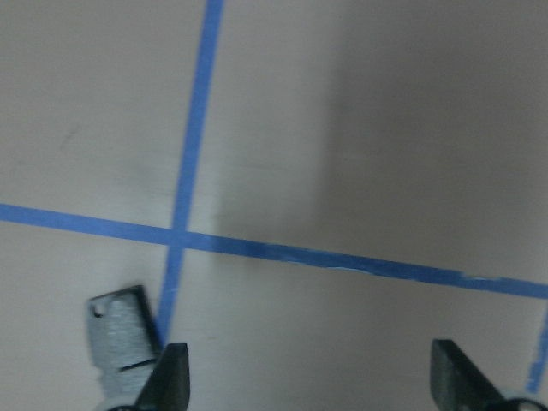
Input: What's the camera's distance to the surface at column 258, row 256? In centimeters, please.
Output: About 24.1 cm
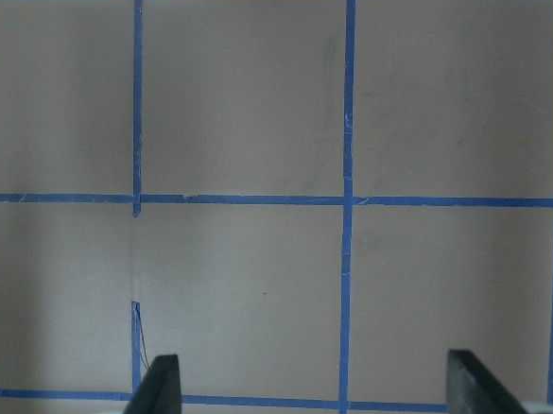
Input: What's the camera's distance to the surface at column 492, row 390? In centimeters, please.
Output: About 11.7 cm
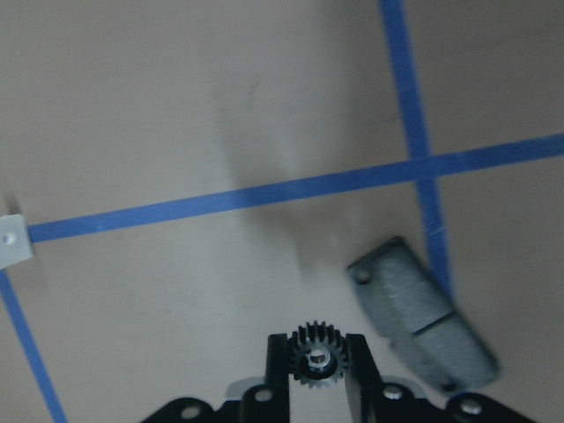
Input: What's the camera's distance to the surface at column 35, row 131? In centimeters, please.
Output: About 21.0 cm
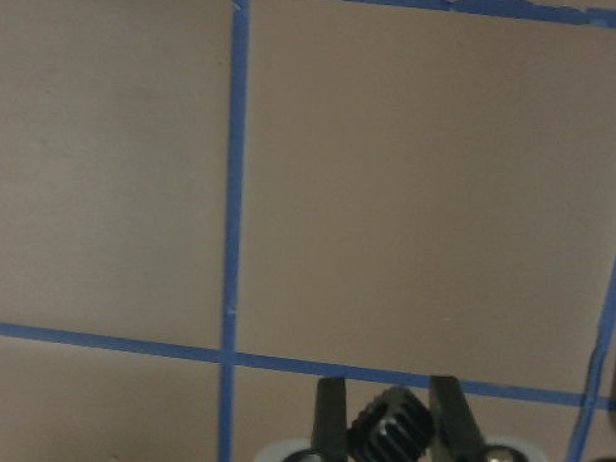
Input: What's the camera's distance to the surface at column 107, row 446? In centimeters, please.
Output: About 44.5 cm
